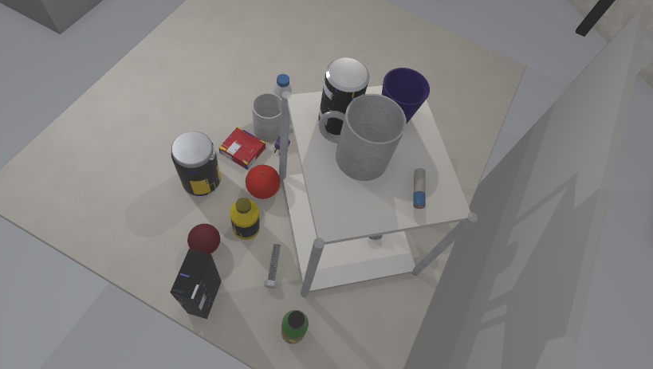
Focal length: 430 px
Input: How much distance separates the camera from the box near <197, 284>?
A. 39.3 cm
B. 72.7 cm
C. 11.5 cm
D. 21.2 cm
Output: B
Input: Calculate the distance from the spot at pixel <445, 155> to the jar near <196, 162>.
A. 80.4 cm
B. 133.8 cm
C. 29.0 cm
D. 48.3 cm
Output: D
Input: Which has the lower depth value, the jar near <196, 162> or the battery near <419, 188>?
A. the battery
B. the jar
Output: A
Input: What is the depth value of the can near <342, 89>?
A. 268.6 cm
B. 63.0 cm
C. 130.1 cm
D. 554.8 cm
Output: B
